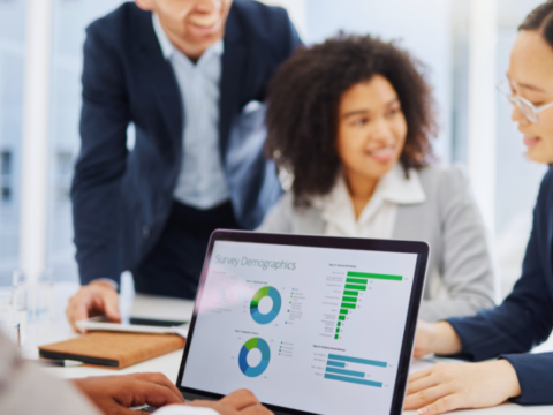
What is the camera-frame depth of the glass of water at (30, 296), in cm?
150.6
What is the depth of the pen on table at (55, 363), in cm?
110.3
